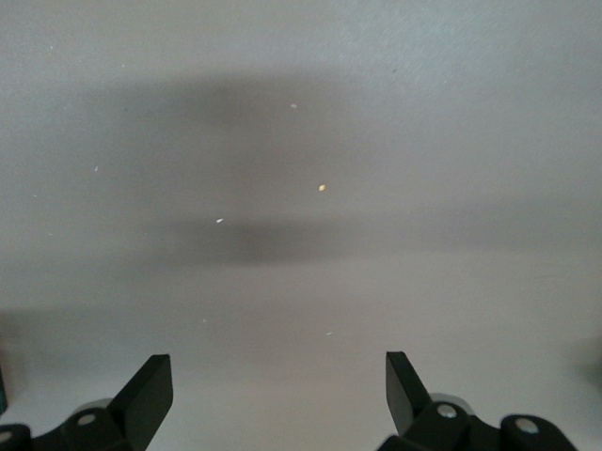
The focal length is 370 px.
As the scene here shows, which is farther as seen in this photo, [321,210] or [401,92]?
[321,210]

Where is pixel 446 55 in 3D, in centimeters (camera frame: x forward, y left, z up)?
(23.1, -9.1, 11.0)

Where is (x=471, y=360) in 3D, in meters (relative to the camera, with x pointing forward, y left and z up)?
(0.326, -0.152, -0.121)

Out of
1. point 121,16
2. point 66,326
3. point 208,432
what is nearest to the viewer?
point 121,16

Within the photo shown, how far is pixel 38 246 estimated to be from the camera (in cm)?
29.9

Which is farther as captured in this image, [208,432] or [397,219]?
[208,432]

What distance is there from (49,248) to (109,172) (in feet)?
0.303

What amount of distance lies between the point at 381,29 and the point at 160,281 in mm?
254

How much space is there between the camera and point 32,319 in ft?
1.082

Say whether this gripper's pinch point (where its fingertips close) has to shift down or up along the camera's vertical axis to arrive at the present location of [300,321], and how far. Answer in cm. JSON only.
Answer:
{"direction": "down", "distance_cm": 2.3}

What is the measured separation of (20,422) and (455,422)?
18.46 inches

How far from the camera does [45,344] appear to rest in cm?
34.0

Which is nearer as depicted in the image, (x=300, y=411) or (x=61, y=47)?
(x=61, y=47)

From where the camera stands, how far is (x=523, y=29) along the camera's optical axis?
0.223 meters

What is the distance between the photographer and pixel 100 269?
12.01 inches

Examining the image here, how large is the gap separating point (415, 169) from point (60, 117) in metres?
0.256

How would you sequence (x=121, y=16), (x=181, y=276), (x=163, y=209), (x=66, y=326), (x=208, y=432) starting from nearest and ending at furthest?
(x=121, y=16) → (x=163, y=209) → (x=181, y=276) → (x=66, y=326) → (x=208, y=432)

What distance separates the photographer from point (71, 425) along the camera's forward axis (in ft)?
0.330

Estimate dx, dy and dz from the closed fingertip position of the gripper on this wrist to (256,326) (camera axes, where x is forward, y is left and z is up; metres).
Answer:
(0.158, 0.031, -0.028)

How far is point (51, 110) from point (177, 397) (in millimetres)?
279

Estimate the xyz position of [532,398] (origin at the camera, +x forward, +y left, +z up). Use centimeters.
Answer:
(34.2, -21.8, -16.3)

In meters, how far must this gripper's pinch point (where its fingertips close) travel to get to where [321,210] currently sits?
0.136

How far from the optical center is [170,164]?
0.876 feet

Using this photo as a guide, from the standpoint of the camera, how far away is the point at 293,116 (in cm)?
25.0

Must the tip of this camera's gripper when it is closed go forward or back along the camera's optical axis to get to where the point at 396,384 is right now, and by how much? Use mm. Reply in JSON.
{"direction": "back", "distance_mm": 33}

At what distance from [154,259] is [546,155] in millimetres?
306

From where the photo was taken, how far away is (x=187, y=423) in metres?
0.374
